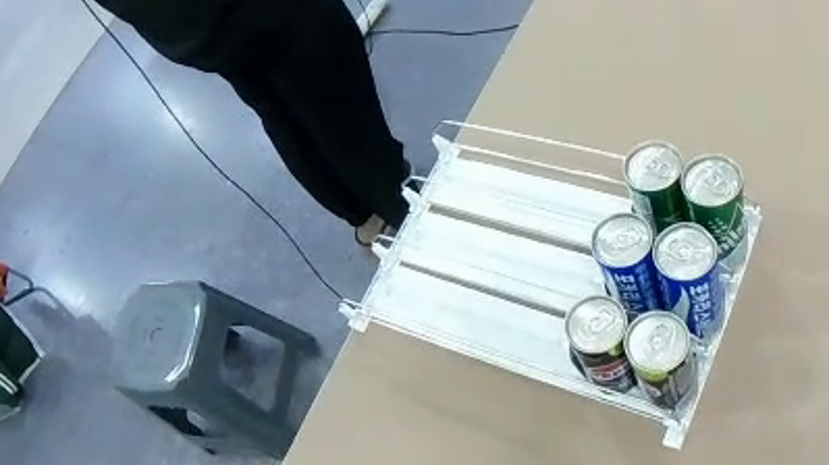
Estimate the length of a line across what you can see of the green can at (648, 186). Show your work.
Real size ≈ 4.4 cm
Edge pixels: (629, 189), (681, 183)
Size in the image = sqrt((681 - 629)^2 + (189 - 183)^2) = 52 px
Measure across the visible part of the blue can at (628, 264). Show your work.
Real size ≈ 4.0 cm
Edge pixels: (603, 268), (653, 262)
Size in the image = sqrt((653 - 603)^2 + (268 - 262)^2) = 50 px
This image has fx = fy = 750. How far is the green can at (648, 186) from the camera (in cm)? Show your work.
Distance from the camera = focal length * real size / size in the image = 750 * 4.4 / 52 = 63.5 cm
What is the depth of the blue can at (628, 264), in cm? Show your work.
Distance from the camera = focal length * real size / size in the image = 750 * 4.0 / 50 = 60.0 cm
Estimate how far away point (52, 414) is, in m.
2.058
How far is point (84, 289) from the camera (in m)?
2.272
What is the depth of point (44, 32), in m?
3.339
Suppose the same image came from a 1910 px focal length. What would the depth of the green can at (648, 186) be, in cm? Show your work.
Distance from the camera = focal length * real size / size in the image = 1910 * 4.4 / 52 = 161.6 cm
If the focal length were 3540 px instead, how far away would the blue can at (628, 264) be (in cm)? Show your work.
Distance from the camera = focal length * real size / size in the image = 3540 * 4.0 / 50 = 283.2 cm
